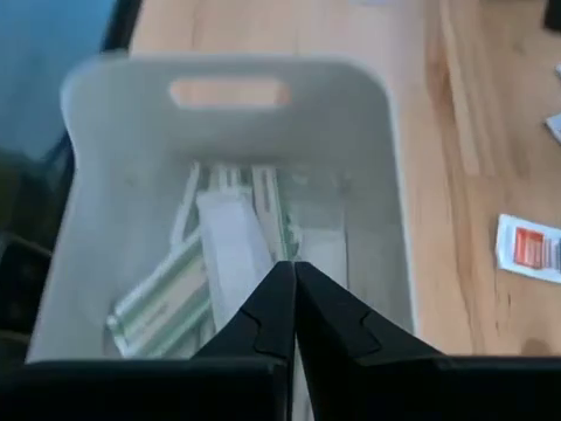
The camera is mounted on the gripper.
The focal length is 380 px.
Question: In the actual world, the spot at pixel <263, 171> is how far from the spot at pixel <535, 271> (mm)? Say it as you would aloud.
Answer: one hundred fifty-eight millimetres

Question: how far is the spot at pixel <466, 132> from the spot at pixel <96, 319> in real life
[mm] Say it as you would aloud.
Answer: two hundred forty-two millimetres

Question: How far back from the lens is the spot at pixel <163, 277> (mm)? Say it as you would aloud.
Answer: two hundred one millimetres

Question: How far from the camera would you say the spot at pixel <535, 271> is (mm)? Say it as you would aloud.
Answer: two hundred nine millimetres

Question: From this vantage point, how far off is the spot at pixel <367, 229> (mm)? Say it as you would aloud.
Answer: two hundred sixteen millimetres

